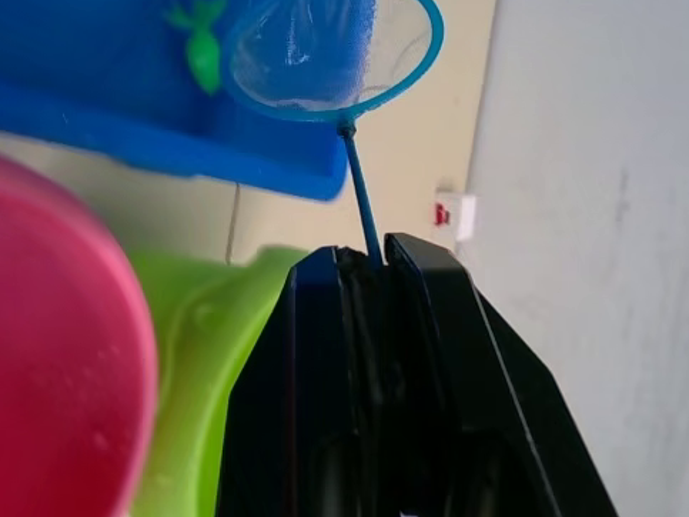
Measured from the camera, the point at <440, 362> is 62 mm away.
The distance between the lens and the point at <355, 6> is 181 mm.
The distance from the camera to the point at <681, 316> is 560 mm.
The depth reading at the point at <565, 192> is 617 mm.
